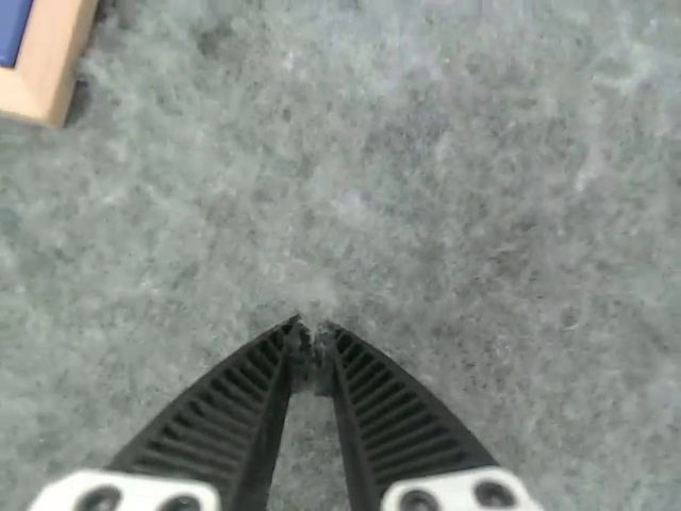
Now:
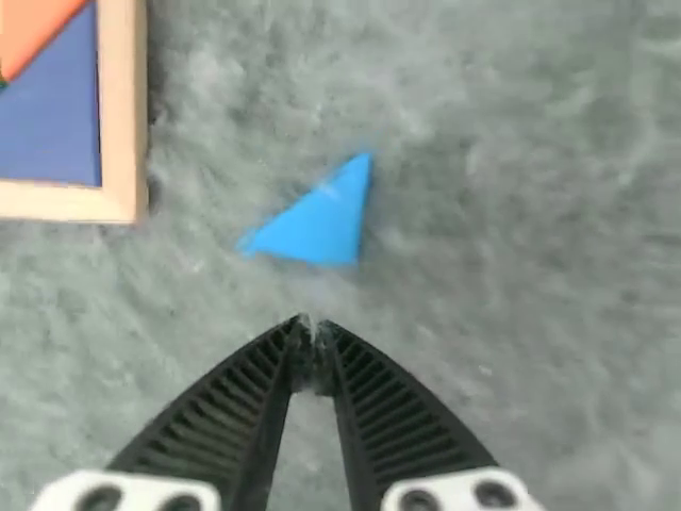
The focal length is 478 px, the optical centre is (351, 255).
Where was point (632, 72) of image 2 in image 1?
[587, 101]
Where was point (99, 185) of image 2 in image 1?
[11, 64]
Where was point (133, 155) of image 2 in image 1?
[68, 44]
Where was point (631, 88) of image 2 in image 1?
[586, 115]
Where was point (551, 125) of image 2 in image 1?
[516, 131]
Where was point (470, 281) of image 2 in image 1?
[426, 276]
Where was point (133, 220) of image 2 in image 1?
[45, 119]
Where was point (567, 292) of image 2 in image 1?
[520, 304]
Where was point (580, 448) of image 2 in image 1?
hidden
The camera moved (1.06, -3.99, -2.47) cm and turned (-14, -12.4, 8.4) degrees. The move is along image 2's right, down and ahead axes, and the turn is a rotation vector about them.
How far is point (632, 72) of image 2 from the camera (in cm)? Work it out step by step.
Match in image 1: (587, 101)
Lens distortion: small
Corrected for the turn = (587, 101) rotated by (14, 12.4, -8.4) degrees = (738, -135)
Shift in y = -135 − 72 = -207 px
Pixels from centre = -135 − 255 = -390 px
Depth = (focal length × move down − pixels from centre × move ahead) ÷ shift = (478 × (-3.99) − (-390) × (-2.47)) ÷ (-207) = (-1907.22 − 963.3) ÷ (-207) = -2870.52 ÷ (-207) = 13.9 cm
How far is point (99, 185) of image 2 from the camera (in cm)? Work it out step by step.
Match in image 1: (11, 64)
Lens distortion: small
Corrected for the turn = (11, 64) rotated by (14, 12.4, -8.4) degrees = (88, -5)
Shift in y = -5 − 185 = -190 px
Pixels from centre = -5 − 255 = -260 px
Depth = (focal length × move down − pixels from centre × move ahead) ÷ shift = (478 × (-3.99) − (-260) × (-2.47)) ÷ (-190) = (-1907.22 − 642.2) ÷ (-190) = -2549.42 ÷ (-190) = 13.4 cm
